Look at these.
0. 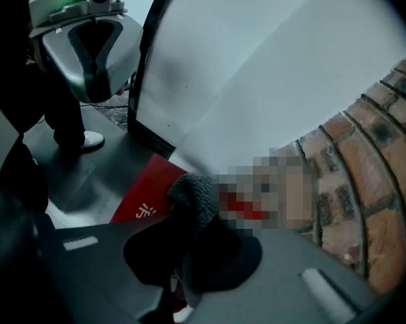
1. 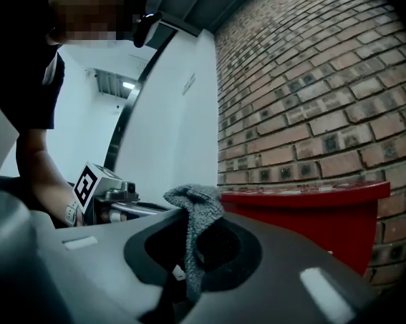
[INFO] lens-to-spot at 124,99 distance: 2.751 meters
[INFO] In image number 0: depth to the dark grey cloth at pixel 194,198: 0.098 meters
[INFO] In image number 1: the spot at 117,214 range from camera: 0.114 meters
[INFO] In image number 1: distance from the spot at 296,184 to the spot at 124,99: 4.378 meters
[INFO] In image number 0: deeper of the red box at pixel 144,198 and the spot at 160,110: the spot at 160,110
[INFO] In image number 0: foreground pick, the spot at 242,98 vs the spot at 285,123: the spot at 285,123
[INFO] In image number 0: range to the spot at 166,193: 0.118 meters
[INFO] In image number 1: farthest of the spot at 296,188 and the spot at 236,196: the spot at 296,188
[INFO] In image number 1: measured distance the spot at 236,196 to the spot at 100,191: 0.229 meters
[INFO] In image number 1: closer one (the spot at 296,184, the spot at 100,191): the spot at 100,191
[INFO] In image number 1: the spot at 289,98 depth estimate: 0.296 meters
